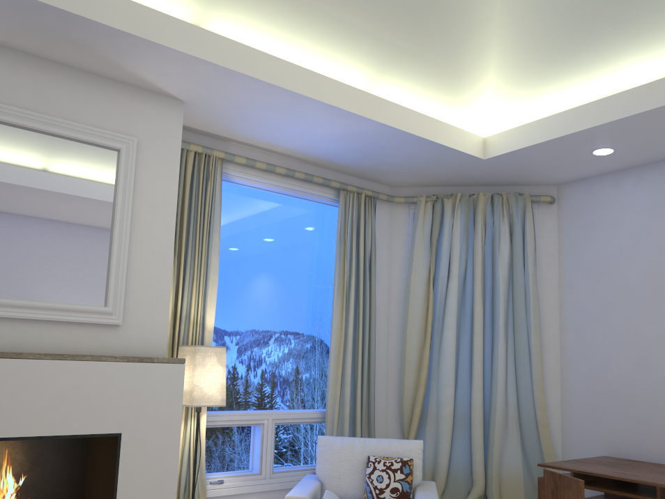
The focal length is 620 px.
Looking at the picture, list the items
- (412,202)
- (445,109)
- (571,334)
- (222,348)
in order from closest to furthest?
1. (222,348)
2. (445,109)
3. (571,334)
4. (412,202)

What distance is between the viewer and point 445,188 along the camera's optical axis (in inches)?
186

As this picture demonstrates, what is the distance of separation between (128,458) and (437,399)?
7.44ft

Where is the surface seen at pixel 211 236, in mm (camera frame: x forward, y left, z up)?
(3697, 722, 76)

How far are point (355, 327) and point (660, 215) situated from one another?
6.93 ft

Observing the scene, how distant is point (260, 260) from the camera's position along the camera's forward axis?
160 inches

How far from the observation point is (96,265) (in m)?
2.95

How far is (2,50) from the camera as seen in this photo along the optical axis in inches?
112

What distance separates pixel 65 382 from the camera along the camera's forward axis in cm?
271

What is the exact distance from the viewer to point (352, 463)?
353 centimetres

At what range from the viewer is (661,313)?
3.85 meters

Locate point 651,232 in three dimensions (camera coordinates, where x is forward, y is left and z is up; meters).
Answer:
(3.98, -2.05, 0.11)

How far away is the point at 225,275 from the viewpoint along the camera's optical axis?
3891 millimetres

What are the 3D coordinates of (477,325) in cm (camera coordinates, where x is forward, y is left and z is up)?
(435, -103, -54)

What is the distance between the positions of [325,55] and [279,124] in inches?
19.1

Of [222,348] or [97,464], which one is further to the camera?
[222,348]

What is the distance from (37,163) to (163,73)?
0.73 meters

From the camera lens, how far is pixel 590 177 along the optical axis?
438 cm

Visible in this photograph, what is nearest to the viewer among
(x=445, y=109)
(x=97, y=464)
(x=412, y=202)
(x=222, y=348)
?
(x=97, y=464)

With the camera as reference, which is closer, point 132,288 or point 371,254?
point 132,288

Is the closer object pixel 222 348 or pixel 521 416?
pixel 222 348

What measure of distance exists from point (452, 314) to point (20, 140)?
293 cm

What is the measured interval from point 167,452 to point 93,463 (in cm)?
44
